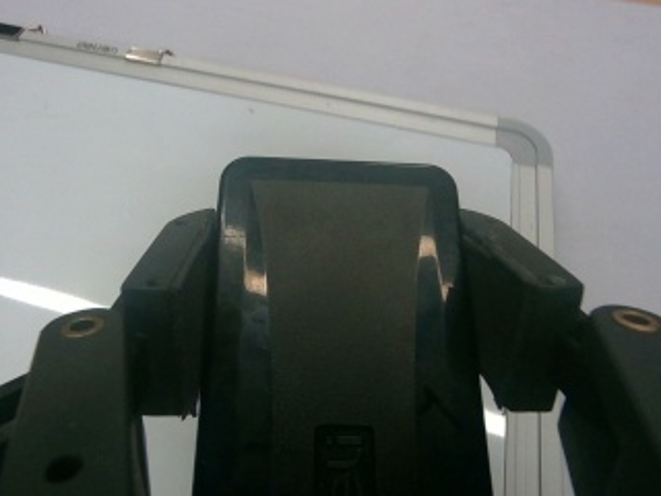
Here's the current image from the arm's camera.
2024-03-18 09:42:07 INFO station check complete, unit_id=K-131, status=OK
how far away is the surface at <54, 87> from the camera in this shot
A rough figure will do. 0.21 m
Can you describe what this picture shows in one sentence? Two dark gripper fingers grasp a rounded black object from either side, with a light-framed whiteboard and a plain pale wall behind it.
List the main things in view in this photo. gripper fingers, glossy black object, framed whiteboard, pale wall
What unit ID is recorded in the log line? K-131
Out of the surface at <275, 432> and the surface at <104, 286>, which one is the farther away? the surface at <104, 286>
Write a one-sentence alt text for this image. A black gripper holds a glossy dark object with a matte strip in front of a whiteboard.
Would the black eraser near <337, 311> be farther from the viewpoint than the surface at <191, 164>? Answer yes or no. no
